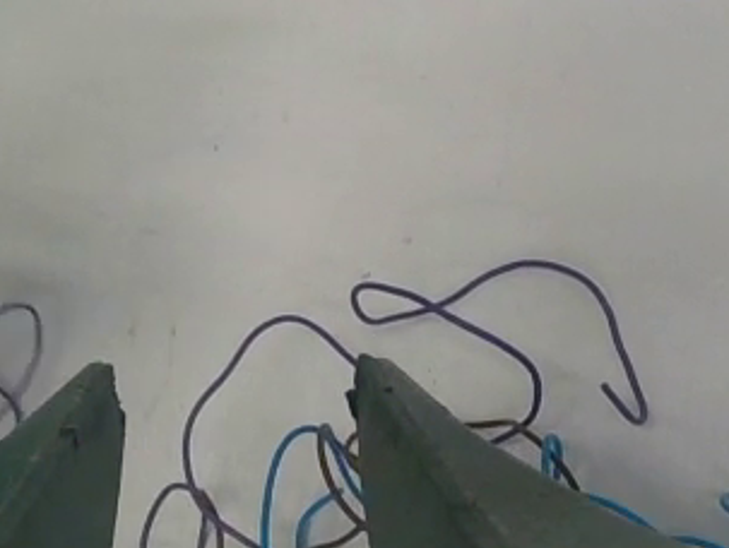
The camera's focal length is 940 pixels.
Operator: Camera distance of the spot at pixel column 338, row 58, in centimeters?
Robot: 31.5 cm
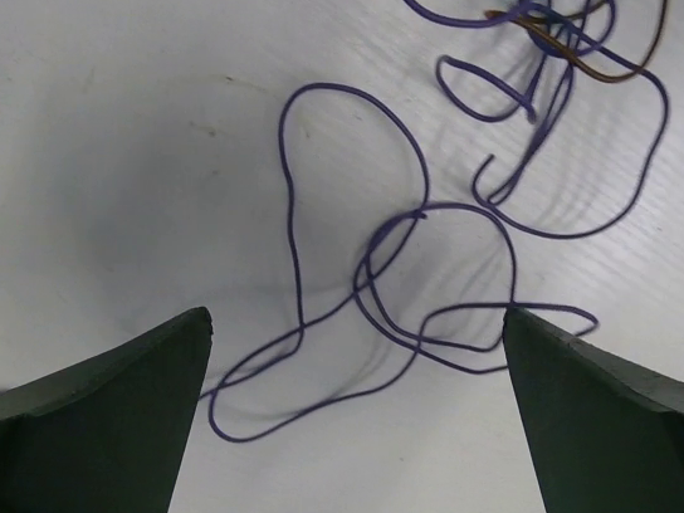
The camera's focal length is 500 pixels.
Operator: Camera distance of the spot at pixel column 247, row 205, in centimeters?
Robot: 16.1 cm
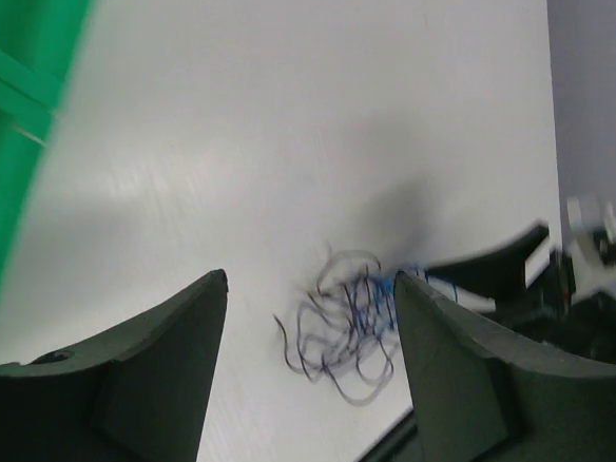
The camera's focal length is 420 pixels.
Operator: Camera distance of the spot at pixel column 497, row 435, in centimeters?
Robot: 6.7 cm
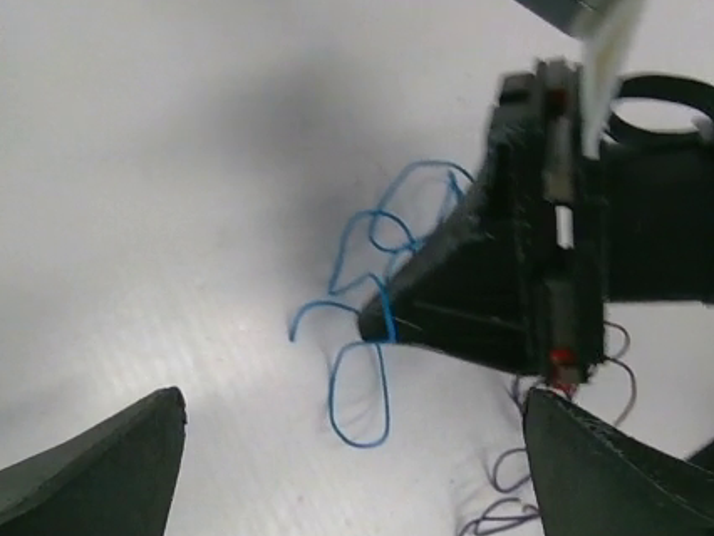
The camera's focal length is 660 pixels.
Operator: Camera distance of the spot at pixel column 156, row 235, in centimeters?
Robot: 28.7 cm
